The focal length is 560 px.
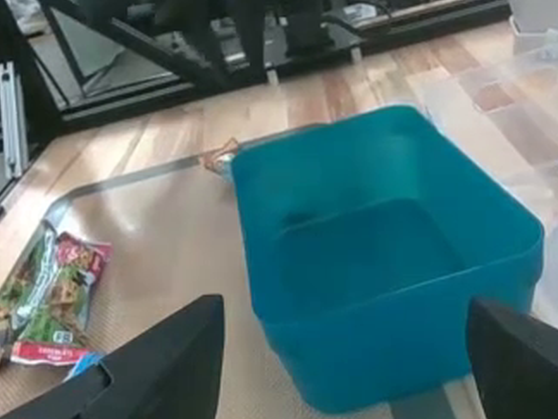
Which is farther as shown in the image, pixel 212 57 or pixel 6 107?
pixel 6 107

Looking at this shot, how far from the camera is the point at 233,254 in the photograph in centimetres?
39.8

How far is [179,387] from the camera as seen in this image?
7.6 cm

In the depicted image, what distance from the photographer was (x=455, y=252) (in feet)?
1.096

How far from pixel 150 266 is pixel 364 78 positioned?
34.9cm

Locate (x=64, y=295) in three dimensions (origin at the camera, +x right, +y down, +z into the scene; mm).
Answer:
(-141, 57, 372)

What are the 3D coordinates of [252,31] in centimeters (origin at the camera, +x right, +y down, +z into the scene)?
(-2.0, -13.5, 42.9)

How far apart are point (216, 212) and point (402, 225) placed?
159 millimetres

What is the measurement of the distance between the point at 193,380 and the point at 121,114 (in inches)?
28.07

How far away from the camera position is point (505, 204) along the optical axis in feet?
0.836

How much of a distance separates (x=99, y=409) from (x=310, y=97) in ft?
1.941

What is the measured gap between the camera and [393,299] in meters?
0.214

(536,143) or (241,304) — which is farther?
(536,143)

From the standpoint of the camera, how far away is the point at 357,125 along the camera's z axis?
0.377 m

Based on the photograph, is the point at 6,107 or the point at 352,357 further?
the point at 6,107

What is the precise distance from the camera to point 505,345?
8.9 centimetres

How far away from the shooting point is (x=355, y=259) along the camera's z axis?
357mm

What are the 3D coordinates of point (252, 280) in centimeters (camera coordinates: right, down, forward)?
(-1.2, 3.1, 24.8)

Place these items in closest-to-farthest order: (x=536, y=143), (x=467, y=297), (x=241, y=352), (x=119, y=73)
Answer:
(x=467, y=297) → (x=241, y=352) → (x=536, y=143) → (x=119, y=73)

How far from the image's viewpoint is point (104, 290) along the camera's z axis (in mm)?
405

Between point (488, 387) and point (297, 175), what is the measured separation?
0.296 meters

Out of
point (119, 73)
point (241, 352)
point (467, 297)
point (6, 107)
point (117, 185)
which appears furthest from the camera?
point (119, 73)

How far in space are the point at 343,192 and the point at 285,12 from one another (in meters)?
0.378
